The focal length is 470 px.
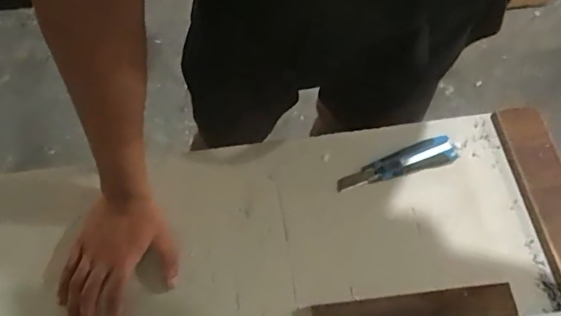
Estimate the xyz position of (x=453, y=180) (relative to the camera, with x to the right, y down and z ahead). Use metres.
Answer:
(0.249, 0.032, 0.702)

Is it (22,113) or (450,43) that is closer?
(450,43)

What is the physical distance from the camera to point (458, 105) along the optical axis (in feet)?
5.738

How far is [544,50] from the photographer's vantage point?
1.829 meters

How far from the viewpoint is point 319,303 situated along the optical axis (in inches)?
24.05

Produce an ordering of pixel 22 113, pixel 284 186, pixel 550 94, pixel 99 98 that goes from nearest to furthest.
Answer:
pixel 99 98
pixel 284 186
pixel 22 113
pixel 550 94

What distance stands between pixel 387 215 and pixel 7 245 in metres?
0.515

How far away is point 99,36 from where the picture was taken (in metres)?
0.443

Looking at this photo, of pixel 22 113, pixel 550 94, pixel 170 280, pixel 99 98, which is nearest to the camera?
pixel 99 98

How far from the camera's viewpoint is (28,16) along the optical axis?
1.554 metres

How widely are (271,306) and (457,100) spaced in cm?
136.7

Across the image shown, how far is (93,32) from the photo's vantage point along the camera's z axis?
1.436ft

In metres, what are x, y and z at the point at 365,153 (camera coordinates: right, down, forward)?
(0.123, -0.006, 0.695)

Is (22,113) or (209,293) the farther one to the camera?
(22,113)

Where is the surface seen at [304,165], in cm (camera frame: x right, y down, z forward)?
(3.4, 1.1, 68.8)

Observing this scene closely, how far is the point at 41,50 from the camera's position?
5.029 ft

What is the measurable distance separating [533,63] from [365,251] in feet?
4.935

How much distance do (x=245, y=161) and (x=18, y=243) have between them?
325mm

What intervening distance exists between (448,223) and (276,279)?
0.251 m

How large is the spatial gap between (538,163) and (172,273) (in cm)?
54.3

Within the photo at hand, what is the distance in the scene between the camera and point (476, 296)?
0.627m

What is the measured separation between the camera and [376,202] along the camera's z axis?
677 mm

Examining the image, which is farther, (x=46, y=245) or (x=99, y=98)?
(x=46, y=245)
